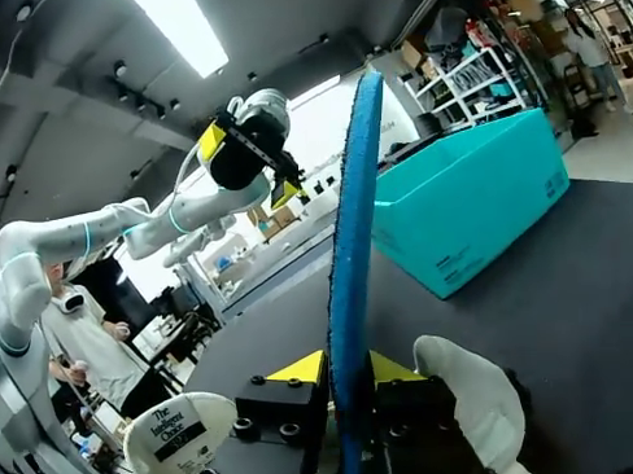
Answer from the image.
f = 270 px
The range from the camera to the spot at pixel (x=322, y=35) is 399.2 centimetres.
The vector from the spot at pixel (x=497, y=262) to the insole at (x=354, y=218) has a length of 30.6 centimetres.
The camera sees the spot at pixel (x=169, y=351) at a depth of 159.4 centimetres.
Along the camera's viewing axis, the insole at (x=354, y=218) is 8.0 centimetres out.
